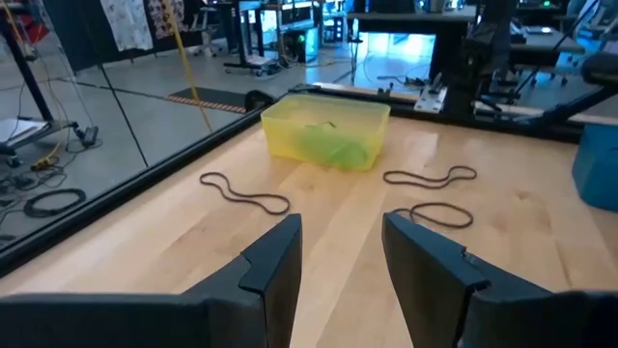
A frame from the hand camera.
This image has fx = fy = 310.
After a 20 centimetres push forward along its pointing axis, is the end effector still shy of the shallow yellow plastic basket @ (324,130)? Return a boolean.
true

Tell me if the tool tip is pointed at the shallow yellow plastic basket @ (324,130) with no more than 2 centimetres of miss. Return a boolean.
false

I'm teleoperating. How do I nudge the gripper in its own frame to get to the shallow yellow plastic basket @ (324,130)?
right 0.8 centimetres, down 3.6 centimetres and forward 35.1 centimetres

